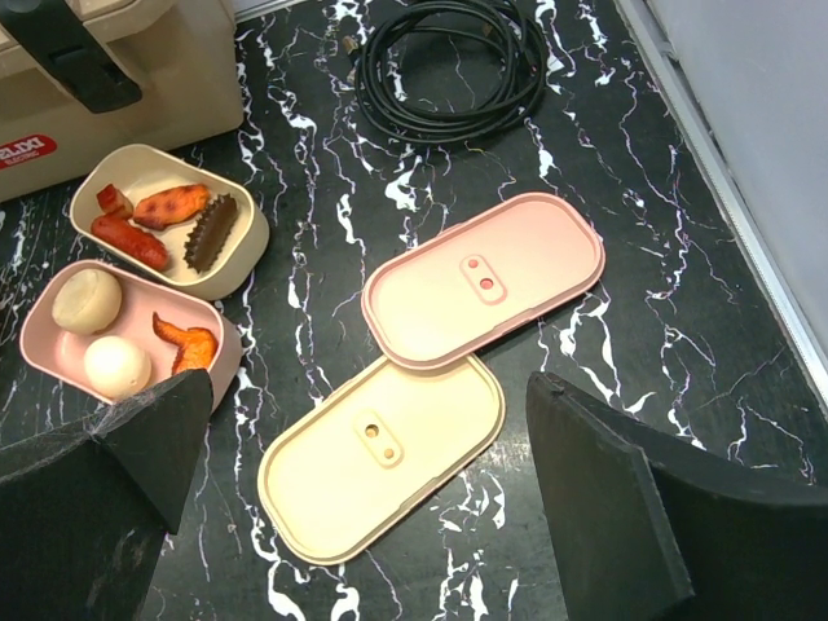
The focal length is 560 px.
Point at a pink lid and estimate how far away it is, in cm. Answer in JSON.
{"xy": [515, 261], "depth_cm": 43.7}
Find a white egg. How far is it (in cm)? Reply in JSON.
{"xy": [115, 361], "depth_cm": 43.6}
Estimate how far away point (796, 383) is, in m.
0.370
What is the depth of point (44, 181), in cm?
56.9
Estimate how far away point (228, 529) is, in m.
0.413
